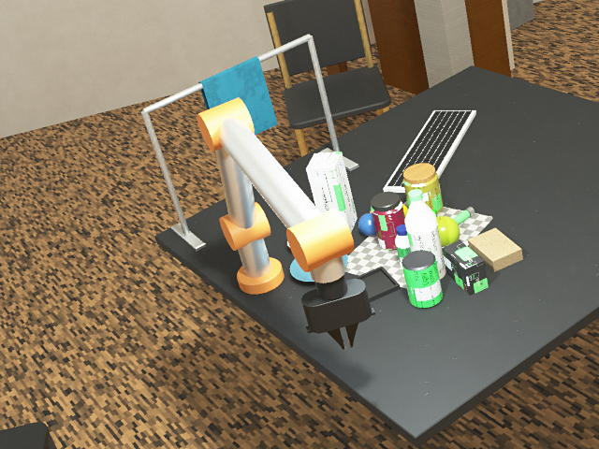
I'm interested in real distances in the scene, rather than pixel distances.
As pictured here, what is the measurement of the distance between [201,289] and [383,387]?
2.127 metres

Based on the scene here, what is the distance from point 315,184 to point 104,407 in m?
1.539

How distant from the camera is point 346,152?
2.786m

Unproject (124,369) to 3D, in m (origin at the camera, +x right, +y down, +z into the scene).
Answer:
(-0.664, 0.550, 3.630)

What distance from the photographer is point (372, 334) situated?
2.067 metres

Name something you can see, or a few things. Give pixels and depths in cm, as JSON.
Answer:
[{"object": "can", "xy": [422, 279], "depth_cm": 205.2}, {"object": "bottle", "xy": [424, 229], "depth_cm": 209.8}]

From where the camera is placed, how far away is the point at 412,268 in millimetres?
2046

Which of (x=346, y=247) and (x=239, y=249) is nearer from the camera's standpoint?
(x=346, y=247)

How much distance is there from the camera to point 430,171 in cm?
235.5

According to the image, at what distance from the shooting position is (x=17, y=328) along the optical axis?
4.038m

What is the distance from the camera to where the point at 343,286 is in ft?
5.712

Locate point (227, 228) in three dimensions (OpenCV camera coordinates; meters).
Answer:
(-0.164, 0.010, 2.203)

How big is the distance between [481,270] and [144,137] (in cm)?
358.8

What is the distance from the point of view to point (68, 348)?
12.570ft

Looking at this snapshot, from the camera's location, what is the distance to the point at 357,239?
2.389m

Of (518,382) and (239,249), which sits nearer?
(239,249)

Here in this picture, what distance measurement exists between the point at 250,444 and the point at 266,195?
1.542 metres

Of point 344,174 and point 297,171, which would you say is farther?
point 297,171
